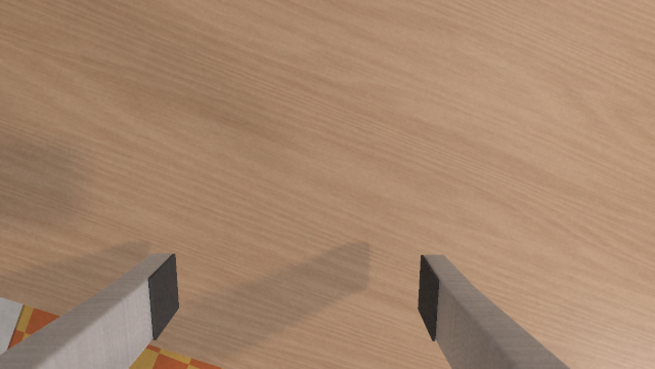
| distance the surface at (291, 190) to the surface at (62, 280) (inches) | 4.7 |
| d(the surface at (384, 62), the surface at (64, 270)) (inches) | 7.1 |
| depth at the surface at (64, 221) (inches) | 7.6 |
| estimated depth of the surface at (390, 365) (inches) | 8.3 |
